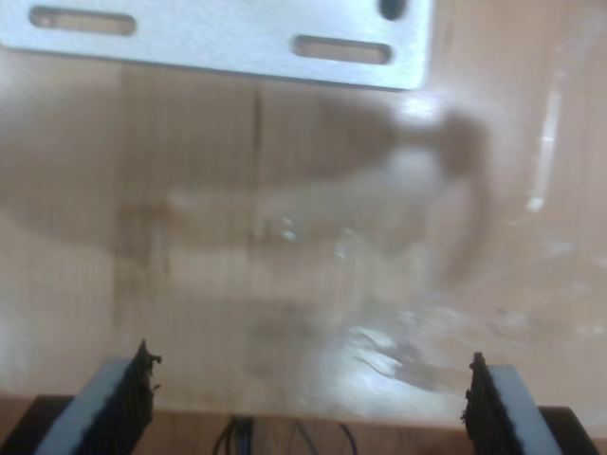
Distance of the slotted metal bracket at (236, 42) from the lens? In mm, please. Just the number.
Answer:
163
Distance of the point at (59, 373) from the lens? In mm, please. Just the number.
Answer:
183
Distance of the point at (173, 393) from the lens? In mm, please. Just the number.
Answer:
185
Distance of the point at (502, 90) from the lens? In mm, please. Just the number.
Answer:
170
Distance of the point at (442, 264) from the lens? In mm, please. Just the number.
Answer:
180
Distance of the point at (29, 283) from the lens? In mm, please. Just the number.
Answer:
177
